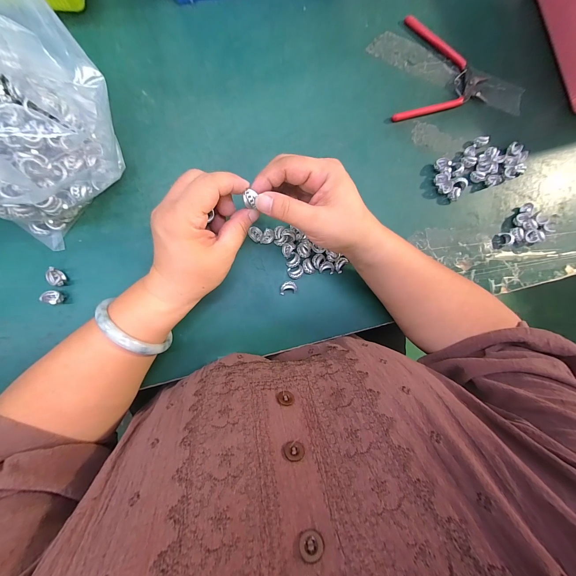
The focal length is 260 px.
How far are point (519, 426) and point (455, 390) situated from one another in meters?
0.047

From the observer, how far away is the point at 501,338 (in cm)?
24.3

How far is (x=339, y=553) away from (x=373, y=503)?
29mm

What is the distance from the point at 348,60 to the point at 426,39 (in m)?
0.118

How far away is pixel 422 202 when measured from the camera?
331 mm

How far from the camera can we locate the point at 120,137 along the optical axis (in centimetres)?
28.0

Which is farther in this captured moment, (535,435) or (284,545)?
(535,435)

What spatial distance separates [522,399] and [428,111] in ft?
1.118

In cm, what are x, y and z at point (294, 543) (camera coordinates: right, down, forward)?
(0.3, 13.5, 13.5)

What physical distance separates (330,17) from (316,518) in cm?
50.5

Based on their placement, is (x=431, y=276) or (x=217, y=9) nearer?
(x=431, y=276)

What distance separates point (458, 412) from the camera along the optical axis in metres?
0.180

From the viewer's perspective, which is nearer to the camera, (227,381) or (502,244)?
(227,381)

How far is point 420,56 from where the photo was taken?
1.113 feet

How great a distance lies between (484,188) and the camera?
340mm

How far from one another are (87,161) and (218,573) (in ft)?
1.035

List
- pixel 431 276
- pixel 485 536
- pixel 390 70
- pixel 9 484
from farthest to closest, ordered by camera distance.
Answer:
pixel 390 70
pixel 431 276
pixel 9 484
pixel 485 536

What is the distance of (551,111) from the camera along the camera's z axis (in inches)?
14.30

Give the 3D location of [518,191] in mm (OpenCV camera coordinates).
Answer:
(313, -131, 348)

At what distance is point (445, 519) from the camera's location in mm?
137

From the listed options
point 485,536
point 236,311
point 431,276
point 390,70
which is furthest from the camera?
point 390,70

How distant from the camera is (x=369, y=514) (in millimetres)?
142

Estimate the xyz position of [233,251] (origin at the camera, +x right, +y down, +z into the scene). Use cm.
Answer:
(-4.7, -3.1, 22.1)
